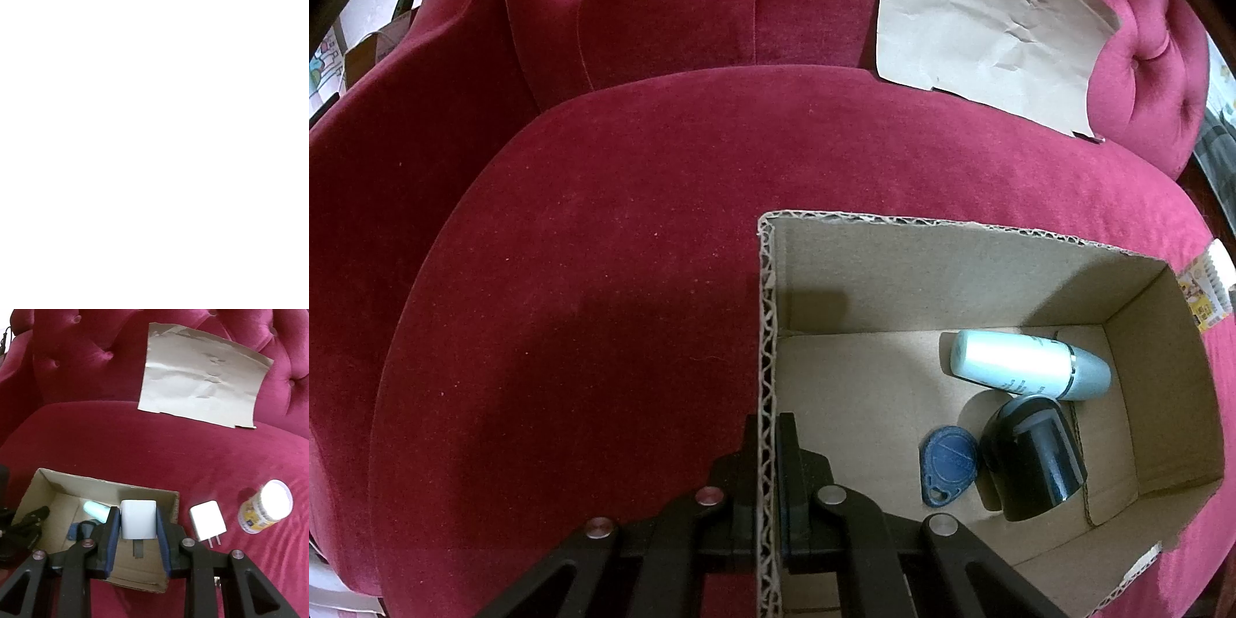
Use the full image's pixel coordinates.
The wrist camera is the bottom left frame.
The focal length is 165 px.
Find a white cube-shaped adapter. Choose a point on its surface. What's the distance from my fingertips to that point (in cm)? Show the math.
Where the fingertips would meet: pixel (139, 514), depth ~ 12.9 cm
White cube-shaped adapter: pixel (138, 518), depth ~ 11.3 cm
Forward = object depth - fingertip depth = 11.3 - 12.9 = -1.6 cm
Right of the fingertips ~ -0.1 cm
Down from the fingertips ~ -0.2 cm
Distance = sqrt(forward**2 + right**2 + down**2) = sqrt((-1.6)**2 + (-0.1)**2 + (-0.2)**2) = 1.6 cm
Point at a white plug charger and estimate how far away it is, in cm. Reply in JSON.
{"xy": [208, 523], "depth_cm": 20.4}
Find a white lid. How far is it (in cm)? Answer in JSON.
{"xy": [266, 507], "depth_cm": 15.8}
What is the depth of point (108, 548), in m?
0.075
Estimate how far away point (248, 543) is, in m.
0.196
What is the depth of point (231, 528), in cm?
21.5
